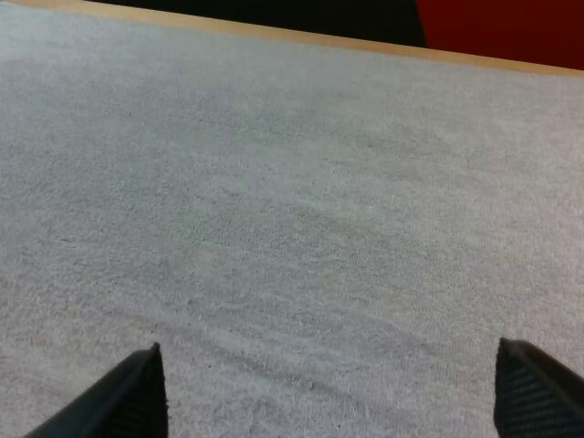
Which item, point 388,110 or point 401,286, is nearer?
point 401,286

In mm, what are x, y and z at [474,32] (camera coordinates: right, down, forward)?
(302, -335, 960)

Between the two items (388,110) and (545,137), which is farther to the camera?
(388,110)

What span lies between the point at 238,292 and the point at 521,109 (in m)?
0.369

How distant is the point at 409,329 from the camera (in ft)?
1.266

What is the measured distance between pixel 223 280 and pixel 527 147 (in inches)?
12.69

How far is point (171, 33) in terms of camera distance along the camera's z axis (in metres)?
0.760

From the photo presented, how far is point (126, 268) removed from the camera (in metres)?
0.438

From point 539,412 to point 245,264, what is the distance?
0.355 metres

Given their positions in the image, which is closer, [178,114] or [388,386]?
[388,386]

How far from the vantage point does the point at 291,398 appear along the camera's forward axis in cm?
35.0

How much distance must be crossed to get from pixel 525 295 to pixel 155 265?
0.279 m

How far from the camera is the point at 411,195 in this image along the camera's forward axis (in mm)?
491

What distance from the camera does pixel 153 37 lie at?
74.9cm

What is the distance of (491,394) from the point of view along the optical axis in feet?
1.139

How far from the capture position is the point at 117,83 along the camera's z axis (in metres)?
0.660

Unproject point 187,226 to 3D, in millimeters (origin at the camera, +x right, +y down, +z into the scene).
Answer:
(-94, -1, 471)

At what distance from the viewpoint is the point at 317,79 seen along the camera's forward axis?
651 millimetres

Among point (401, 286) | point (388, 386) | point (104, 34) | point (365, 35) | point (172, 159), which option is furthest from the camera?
point (365, 35)

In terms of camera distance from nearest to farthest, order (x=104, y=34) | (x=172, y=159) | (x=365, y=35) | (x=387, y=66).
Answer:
(x=172, y=159)
(x=387, y=66)
(x=104, y=34)
(x=365, y=35)

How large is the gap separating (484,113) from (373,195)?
0.182 m

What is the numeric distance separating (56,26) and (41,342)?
565 millimetres

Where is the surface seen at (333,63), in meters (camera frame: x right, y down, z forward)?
(0.043, -0.201, 0.680)
